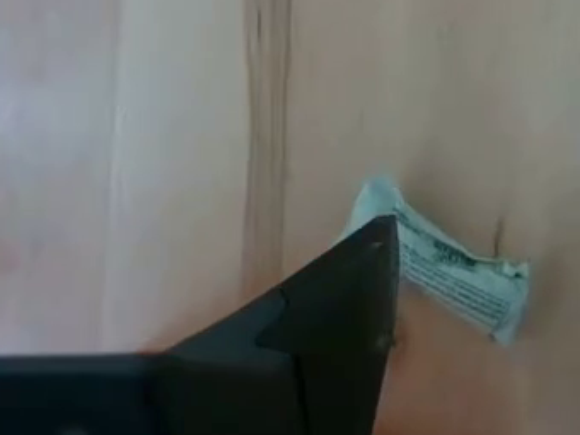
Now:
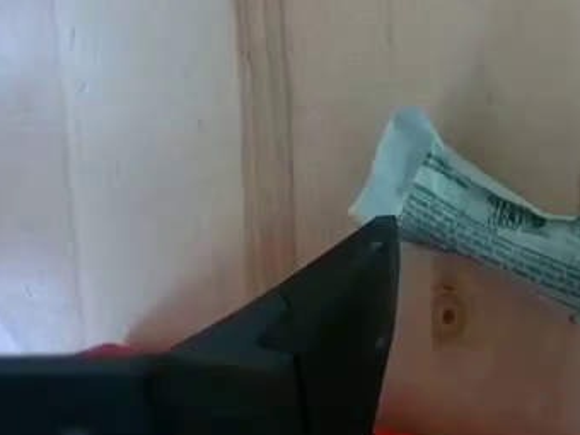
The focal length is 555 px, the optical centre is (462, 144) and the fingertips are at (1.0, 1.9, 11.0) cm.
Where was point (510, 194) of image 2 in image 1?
[450, 241]
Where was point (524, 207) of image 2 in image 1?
[460, 250]
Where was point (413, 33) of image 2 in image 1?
[381, 124]
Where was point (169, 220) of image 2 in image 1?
[183, 259]
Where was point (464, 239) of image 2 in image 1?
[413, 270]
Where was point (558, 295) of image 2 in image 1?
[481, 317]
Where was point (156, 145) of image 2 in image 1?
[179, 201]
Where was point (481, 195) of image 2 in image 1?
[429, 240]
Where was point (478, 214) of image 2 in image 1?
[425, 253]
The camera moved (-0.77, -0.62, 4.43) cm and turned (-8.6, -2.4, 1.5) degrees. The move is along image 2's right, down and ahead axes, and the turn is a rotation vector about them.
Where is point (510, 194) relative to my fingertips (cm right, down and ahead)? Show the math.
In image 1: (450, 241)
Lens distortion: small
Corrected for the turn = (450, 241) rotated by (8.6, 2.4, -1.5) degrees = (475, 157)
Parallax in y = 157 - 194 = -37 px
Pixels from centre = 157 - 144 = 13 px
Depth = (focal length * move down - pixels from centre * move ahead) / parallax = (555 * (-0.62) - 13 * 4.43) / (-37) = (-344.1 - 57.59) / (-37) = -401.69 / (-37) = 10.9 cm
Right of the camera = (x - centre x) * depth / focal length = (510 - 462) * 10.9 / 555 = 0.9 cm
Down from the camera = (y - centre y) * depth / focal length = (194 - 144) * 10.9 / 555 = 1.0 cm
Offset = (right, down, depth) - fingertips = (0.9, 1.0, 10.9) - (1.0, 1.9, 11.0) = (-0.1, -0.9, -0.1) cm
Would closing now pinch that exact spot? yes
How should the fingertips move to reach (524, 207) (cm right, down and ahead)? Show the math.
In image 1: (460, 250)
Lens distortion: small
Corrected for the turn = (460, 250) rotated by (8.6, 2.4, -1.5) degrees = (485, 165)
Parallax in y = 165 - 207 = -42 px
Pixels from centre = 165 - 144 = 21 px
Depth = (focal length * move down - pixels from centre * move ahead) / parallax = (555 * (-0.62) - 21 * 4.43) / (-42) = (-344.1 - 93.03) / (-42) = -437.13 / (-42) = 10.4 cm
Right of the camera = (x - centre x) * depth / focal length = (524 - 462) * 10.4 / 555 = 1.2 cm
Down from the camera = (y - centre y) * depth / focal length = (207 - 144) * 10.4 / 555 = 1.2 cm
Offset = (right, down, depth) - fingertips = (1.2, 1.2, 10.4) - (1.0, 1.9, 11.0) = (0.2, -0.7, -0.6) cm
Would closing now pinch that exact spot? yes
